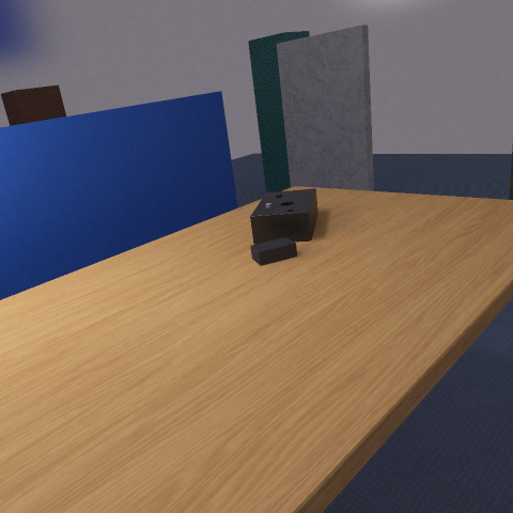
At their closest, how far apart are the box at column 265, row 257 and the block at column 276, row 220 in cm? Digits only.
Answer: 4.4
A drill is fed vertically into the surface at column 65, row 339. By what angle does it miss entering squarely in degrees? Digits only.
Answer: 0
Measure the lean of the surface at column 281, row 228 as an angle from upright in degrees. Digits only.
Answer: 0
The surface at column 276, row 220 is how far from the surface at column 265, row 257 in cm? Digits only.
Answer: 11.7
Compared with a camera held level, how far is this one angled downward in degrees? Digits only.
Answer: 20
